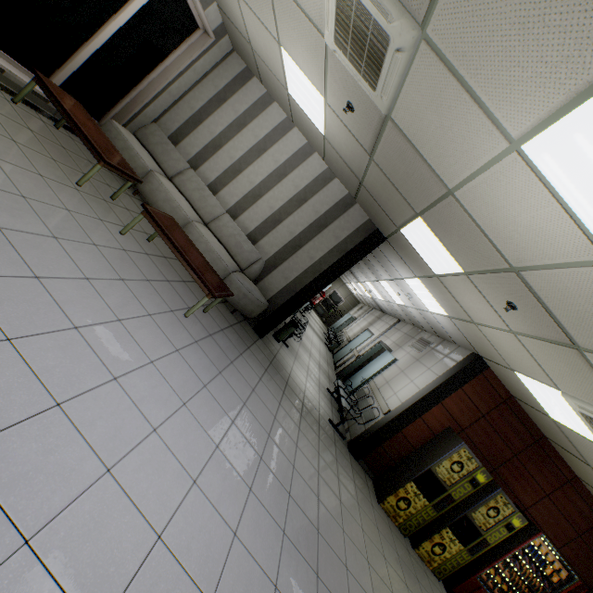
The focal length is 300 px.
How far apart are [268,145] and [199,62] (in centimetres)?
204

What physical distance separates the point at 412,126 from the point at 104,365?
3.39 m

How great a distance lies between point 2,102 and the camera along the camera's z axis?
3.71 meters

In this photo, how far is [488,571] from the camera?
17.4 ft

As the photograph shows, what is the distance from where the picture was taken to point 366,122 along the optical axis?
11.4 feet

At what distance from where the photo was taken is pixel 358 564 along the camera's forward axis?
3465mm

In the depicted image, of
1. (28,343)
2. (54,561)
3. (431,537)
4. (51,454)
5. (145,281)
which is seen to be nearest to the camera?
(54,561)

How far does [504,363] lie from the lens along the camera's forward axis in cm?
503

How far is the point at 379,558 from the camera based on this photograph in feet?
13.3

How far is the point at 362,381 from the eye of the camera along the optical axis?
8.36 m

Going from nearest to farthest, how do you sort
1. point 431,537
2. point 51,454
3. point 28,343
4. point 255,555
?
point 51,454
point 28,343
point 255,555
point 431,537

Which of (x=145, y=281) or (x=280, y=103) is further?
(x=280, y=103)

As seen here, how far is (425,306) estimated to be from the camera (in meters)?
6.90

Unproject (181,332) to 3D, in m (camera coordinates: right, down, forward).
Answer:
(-1.41, 0.44, 3.63)

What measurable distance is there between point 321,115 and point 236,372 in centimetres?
400

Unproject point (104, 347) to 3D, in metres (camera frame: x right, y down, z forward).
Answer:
(-1.56, 0.42, 2.41)

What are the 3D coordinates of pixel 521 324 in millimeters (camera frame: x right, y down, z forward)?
(2738, 344, 3613)

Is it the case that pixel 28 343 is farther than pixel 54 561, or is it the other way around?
pixel 28 343

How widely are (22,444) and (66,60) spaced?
18.8ft

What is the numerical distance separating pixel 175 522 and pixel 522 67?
340cm

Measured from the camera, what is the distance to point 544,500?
233 inches

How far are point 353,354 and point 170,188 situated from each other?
9195 millimetres

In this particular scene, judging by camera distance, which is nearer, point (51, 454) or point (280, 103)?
point (51, 454)
